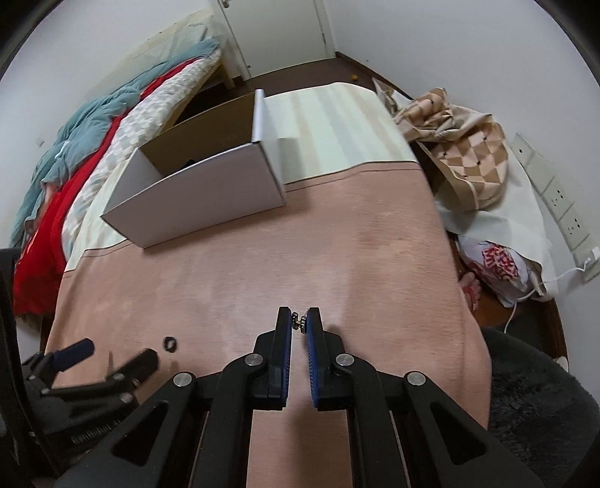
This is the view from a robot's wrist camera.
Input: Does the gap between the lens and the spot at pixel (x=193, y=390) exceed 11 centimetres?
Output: Nope
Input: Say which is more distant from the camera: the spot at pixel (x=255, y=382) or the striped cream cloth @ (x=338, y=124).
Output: striped cream cloth @ (x=338, y=124)
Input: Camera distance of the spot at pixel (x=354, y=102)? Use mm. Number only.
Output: 261
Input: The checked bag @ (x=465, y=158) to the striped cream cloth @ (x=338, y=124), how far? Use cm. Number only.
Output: 48.1
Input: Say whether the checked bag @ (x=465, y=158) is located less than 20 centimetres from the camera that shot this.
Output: Nope
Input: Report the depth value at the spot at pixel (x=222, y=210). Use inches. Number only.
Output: 7.8
